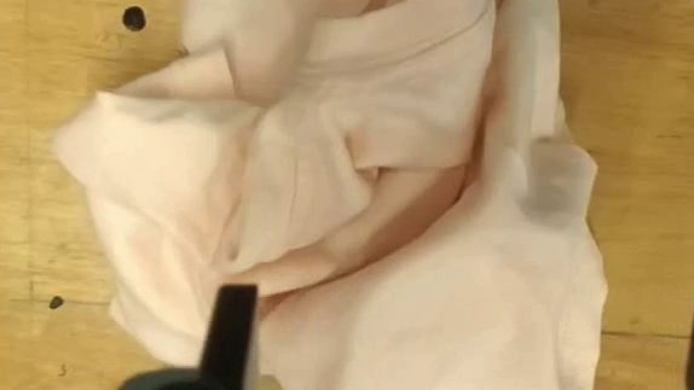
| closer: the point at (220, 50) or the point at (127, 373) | point at (220, 50) |
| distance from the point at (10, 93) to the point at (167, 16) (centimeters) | 6.9 |
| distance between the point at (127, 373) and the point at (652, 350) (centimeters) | 22.4 |
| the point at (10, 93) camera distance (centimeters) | 34.4 |
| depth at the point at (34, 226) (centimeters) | 35.7 |
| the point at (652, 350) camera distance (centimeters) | 38.5 |
